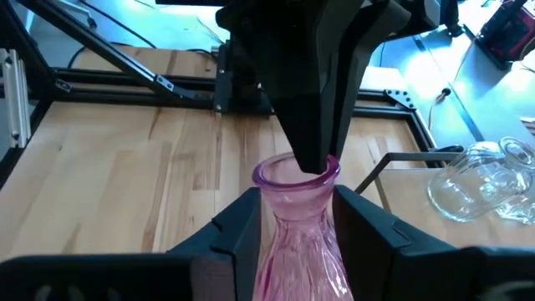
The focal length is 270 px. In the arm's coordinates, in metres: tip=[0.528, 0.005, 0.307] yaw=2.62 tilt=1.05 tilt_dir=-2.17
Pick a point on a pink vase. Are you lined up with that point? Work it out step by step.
Pink vase: pixel (305, 243)
Spot straight below the gripper: (298, 196)
Offset right in the picture ≈ 0.006 m
Offset up in the picture ≈ -0.011 m
Picture right, in the arm's axes = (cos(yaw), sin(yaw)) = (cos(2.62), sin(2.62)) = (-0.867, 0.498)
Picture up, in the arm's axes = (-sin(yaw), cos(yaw)) = (-0.498, -0.867)
Move = offset right × picture right + offset up × picture up = 0.006 × (-0.867, 0.498) + (-0.011) × (-0.498, -0.867) = (0.000, 0.013) m
New position = tip + move = (0.528, 0.005) + (0.000, 0.013) = (0.528, 0.018) m
Distance to move = √(0.000² + 0.013²) = 0.013 m
Lined up (within 0.02 m)? 0.013 < 0.02, so yes
